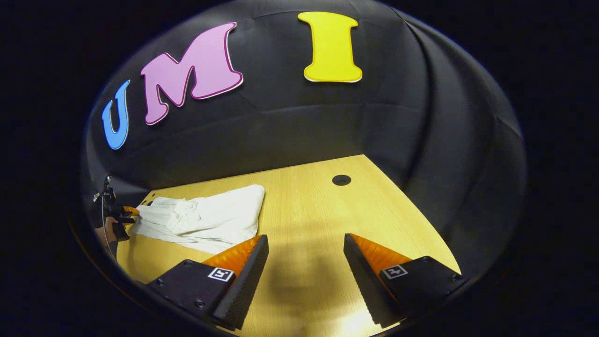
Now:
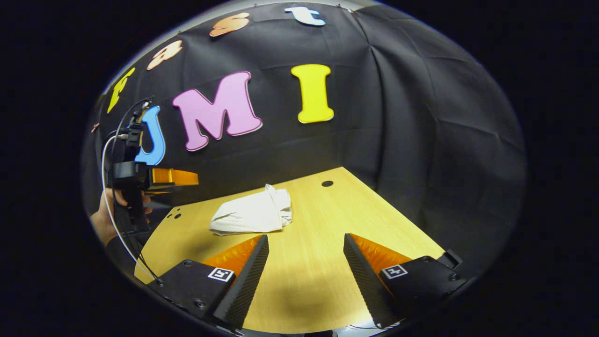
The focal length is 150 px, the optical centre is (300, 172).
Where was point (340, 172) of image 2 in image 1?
[360, 164]
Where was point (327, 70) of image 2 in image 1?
[353, 22]
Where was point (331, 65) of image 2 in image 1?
[357, 19]
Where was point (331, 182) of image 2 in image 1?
[347, 179]
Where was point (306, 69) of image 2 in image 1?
[322, 16]
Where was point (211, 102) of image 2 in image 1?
[178, 61]
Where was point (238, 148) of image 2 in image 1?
[210, 117]
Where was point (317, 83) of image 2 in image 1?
[337, 32]
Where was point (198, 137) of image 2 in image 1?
[158, 106]
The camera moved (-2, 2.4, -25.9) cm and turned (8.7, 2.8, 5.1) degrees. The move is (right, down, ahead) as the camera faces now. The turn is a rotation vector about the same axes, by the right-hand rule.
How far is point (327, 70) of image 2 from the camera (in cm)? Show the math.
Same point in image 1: (353, 22)
Lens distortion: too large to triangulate
Depth by eye ≈ 53.6 cm
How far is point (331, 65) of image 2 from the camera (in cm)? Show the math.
Same point in image 1: (357, 19)
Lens distortion: too large to triangulate
Depth by eye ≈ 52.6 cm
